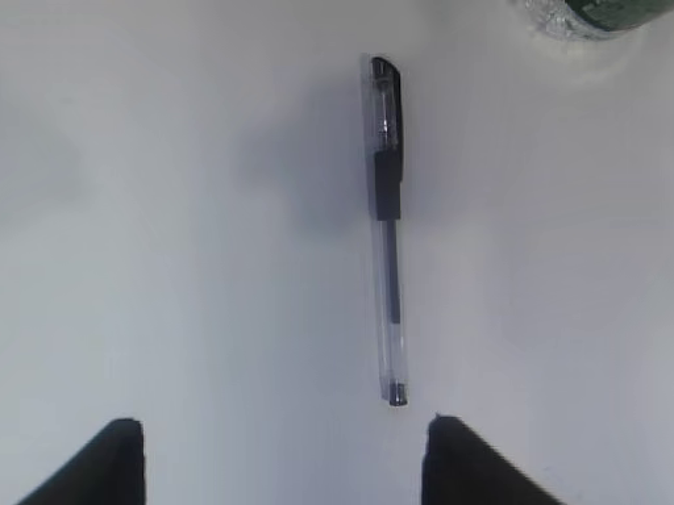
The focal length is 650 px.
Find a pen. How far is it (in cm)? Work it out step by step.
Location: (387, 161)
Edge pixels: (386, 59), (394, 406)
Apparent size = √((394 - 386)² + (406 - 59)²) = 347 px
Real size ≈ 15.1 cm
Depth = focal length · real size / apparent size = 650 · 15.1 / 347 = 28.3 cm
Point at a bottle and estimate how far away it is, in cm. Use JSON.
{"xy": [575, 25], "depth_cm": 27.2}
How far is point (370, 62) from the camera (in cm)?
27.9
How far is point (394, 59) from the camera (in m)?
0.281
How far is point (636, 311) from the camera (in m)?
0.310
